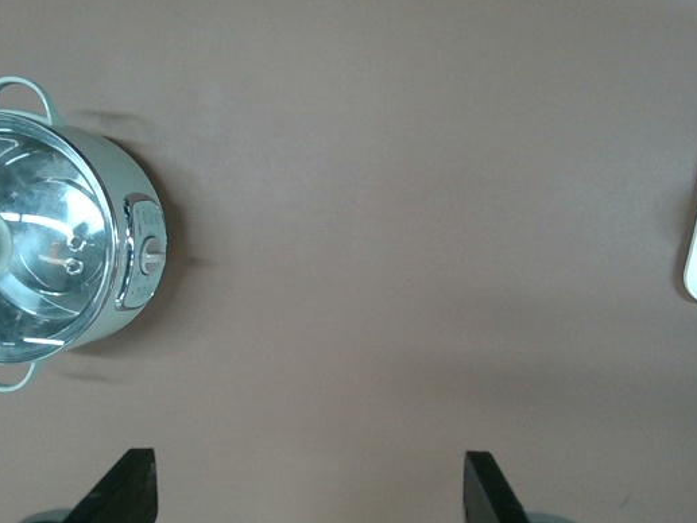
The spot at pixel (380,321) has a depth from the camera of 61.4 cm.
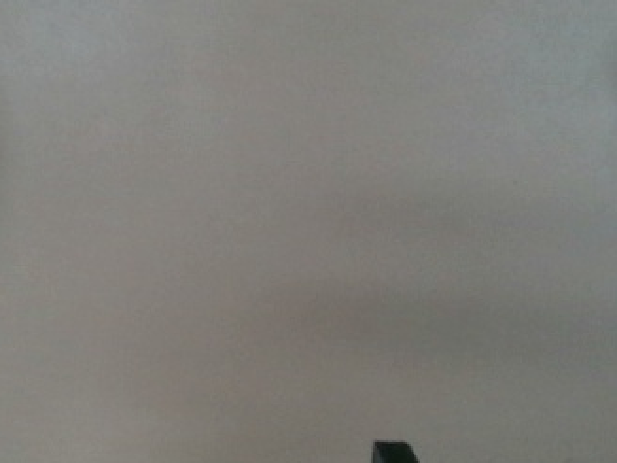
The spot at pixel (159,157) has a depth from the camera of 59.2 cm.
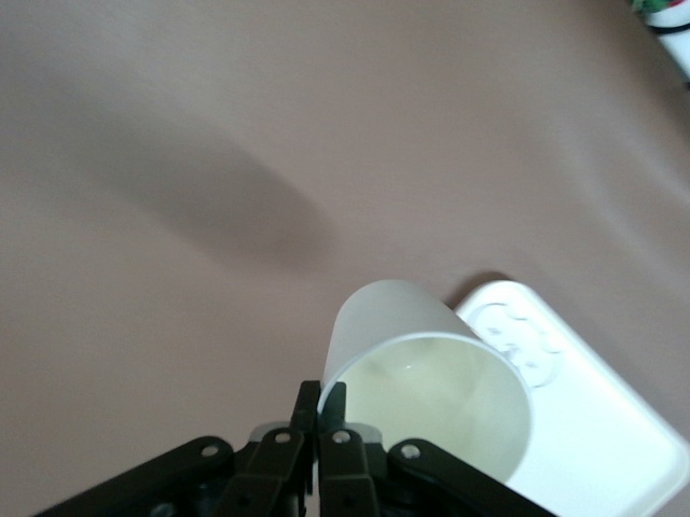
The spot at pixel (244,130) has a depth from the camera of 29.7 cm.
